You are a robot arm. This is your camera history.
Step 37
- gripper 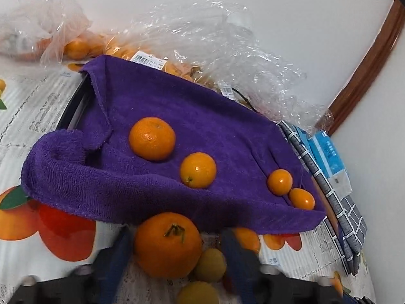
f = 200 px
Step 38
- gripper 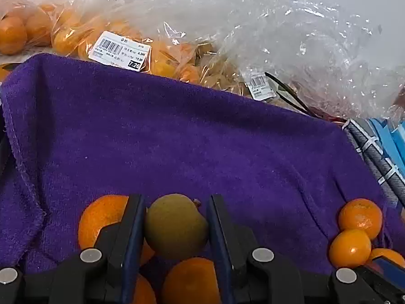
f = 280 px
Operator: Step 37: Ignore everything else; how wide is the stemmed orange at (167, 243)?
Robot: 1.6 in
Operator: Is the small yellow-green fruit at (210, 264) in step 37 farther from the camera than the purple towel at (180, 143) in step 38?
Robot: No
